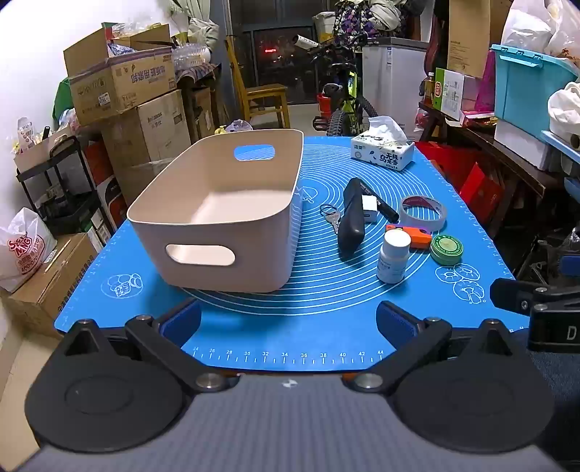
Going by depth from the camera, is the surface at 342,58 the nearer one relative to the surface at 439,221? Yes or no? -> no
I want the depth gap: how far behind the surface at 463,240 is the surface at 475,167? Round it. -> 46 cm
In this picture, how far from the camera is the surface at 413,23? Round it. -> 153 cm
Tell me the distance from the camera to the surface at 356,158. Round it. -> 63 cm
